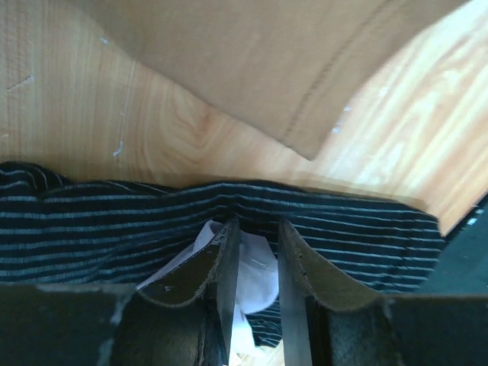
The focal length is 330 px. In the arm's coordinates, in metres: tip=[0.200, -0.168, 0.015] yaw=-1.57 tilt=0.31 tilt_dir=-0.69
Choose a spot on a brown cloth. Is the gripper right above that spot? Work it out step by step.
Brown cloth: at (276, 59)
Spot straight below the gripper: (257, 222)
Error right in the image ≈ 0.007 m
Error up in the image ≈ 0.071 m
Image right, in the arm's axes = (cos(yaw), sin(yaw)) = (cos(-1.57), sin(-1.57)) = (0.001, -1.000)
Image up, in the arm's axes = (-sin(yaw), cos(yaw)) = (1.000, 0.001)
Move = error right * image right + error up * image up = 0.007 * (0.001, -1.000) + 0.071 * (1.000, 0.001) = (0.071, -0.007) m
Goal = tip + move = (0.200, -0.168) + (0.071, -0.007) = (0.271, -0.175) m
Distance to move = sqrt(0.071^2 + (-0.007)^2) = 0.071 m
Lined up (within 0.02 m)? 0.071 >= 0.02, so no
